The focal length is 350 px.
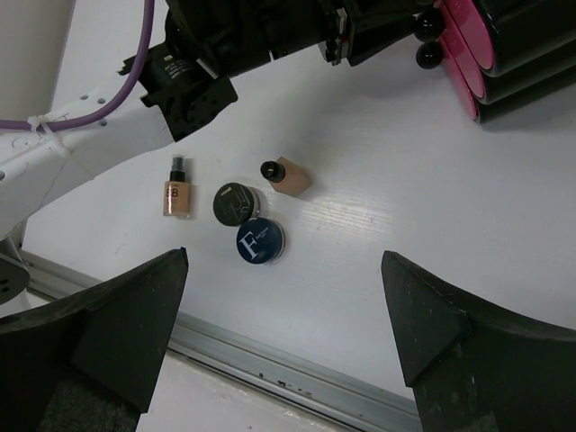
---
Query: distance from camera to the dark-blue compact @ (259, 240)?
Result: ~18.5 inches
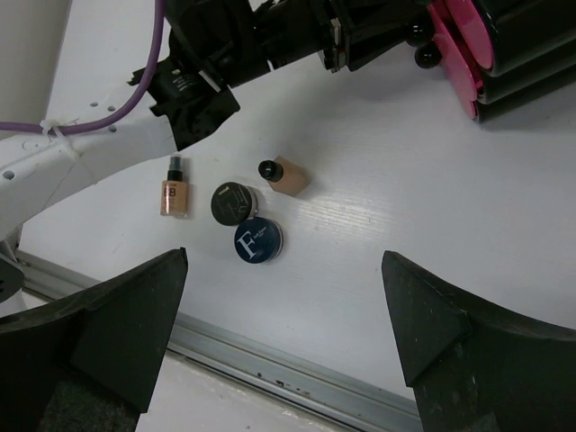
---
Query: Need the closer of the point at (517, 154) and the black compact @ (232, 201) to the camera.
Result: the point at (517, 154)
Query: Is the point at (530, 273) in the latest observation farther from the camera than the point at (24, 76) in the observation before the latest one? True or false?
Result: false
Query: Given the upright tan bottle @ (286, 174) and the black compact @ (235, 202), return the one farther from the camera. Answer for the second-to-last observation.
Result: the black compact
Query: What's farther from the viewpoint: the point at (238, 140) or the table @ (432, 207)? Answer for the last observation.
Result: the point at (238, 140)
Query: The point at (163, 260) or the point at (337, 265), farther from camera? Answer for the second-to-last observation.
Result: the point at (337, 265)
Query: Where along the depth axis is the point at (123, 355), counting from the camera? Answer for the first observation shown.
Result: ~3.9 inches
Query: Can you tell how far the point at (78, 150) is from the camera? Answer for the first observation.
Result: ~11.3 inches
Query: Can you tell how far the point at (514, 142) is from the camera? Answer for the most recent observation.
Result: ~15.3 inches
